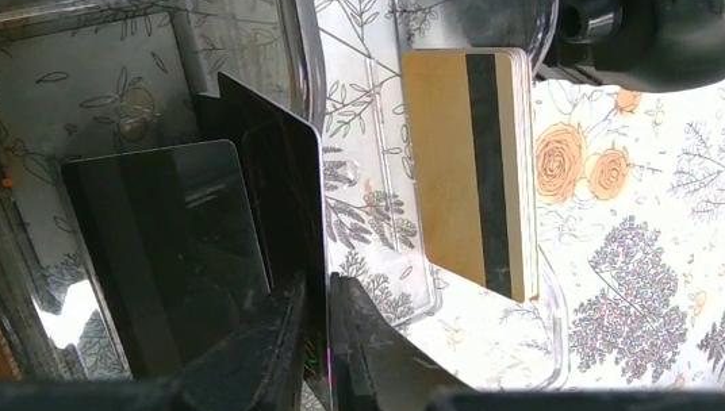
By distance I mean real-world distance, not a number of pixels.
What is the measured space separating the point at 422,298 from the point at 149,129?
0.136 metres

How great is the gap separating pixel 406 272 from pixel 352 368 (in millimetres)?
164

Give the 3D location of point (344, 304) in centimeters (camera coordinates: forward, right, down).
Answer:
(11.7, -0.4, 2.0)

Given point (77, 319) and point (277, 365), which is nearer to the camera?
point (277, 365)

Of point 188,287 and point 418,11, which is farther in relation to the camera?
point 418,11

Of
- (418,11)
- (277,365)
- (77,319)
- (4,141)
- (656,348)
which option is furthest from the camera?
(656,348)

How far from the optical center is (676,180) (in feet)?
1.098

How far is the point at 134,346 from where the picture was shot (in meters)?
0.181

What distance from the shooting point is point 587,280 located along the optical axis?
314 millimetres

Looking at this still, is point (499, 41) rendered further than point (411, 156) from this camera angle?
No

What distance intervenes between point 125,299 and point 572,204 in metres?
0.214

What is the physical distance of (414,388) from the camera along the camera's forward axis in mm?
76

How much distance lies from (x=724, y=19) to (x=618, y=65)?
0.028 metres

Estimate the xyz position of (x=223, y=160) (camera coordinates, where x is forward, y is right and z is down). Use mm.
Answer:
(153, -37, -12)

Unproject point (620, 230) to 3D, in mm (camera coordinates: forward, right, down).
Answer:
(318, 137, 13)

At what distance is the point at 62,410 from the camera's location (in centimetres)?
3.1

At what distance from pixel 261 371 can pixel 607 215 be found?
267 millimetres

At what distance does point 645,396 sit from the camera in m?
0.034

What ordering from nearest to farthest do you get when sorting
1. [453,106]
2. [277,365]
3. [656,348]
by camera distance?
[277,365], [453,106], [656,348]

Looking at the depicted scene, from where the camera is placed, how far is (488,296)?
276 mm

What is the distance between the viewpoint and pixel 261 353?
0.089m

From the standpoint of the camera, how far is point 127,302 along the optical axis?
17.4 centimetres

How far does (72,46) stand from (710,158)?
0.341 m
